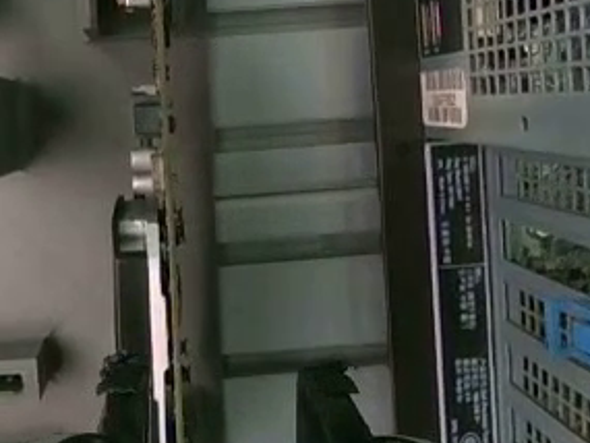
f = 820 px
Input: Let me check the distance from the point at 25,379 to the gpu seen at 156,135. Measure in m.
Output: 0.101
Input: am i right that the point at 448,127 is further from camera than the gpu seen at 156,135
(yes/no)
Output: yes
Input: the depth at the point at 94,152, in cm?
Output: 27.0
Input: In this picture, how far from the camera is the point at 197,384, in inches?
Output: 11.3
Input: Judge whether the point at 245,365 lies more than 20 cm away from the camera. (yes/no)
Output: yes
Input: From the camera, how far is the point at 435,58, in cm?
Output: 25.6
